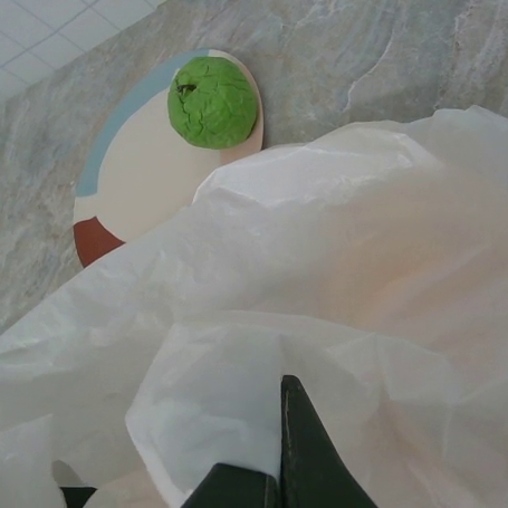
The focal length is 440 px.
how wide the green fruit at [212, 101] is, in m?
0.07 m
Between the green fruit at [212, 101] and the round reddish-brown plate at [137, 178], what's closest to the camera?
the green fruit
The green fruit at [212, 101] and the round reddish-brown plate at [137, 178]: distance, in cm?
16 cm
